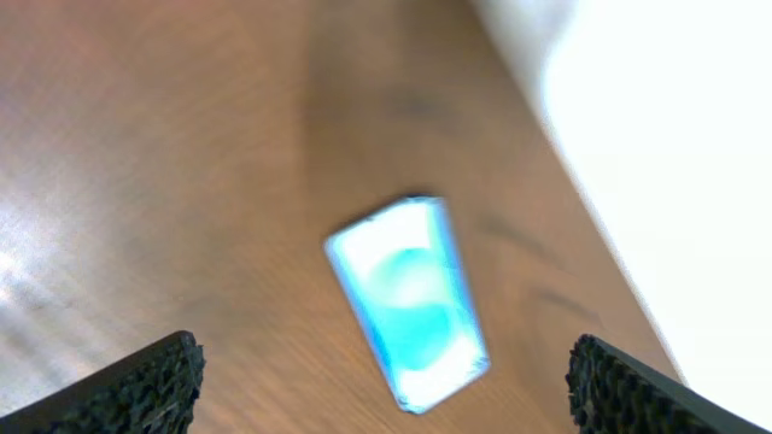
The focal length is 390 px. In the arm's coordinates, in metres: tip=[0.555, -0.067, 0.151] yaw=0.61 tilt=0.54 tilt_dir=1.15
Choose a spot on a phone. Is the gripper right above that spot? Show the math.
Phone: at (392, 254)
Where the gripper would land: (267, 230)
Error right in the picture ~ 0.076 m
Error up in the picture ~ -0.022 m
Picture right, in the arm's axes = (cos(yaw), sin(yaw)) = (cos(0.61), sin(0.61)) = (0.820, 0.573)
Picture up, in the arm's axes = (-sin(yaw), cos(yaw)) = (-0.573, 0.820)
Move = error right * picture right + error up * picture up = 0.076 * (0.820, 0.573) + (-0.022) * (-0.573, 0.820) = (0.075, 0.026) m
Goal = tip + move = (0.555, -0.067) + (0.075, 0.026) = (0.630, -0.041) m
Length of the move = sqrt(0.075**2 + 0.026**2) = 0.079 m
Lined up (within 0.02 m)? 0.079 >= 0.02, so no
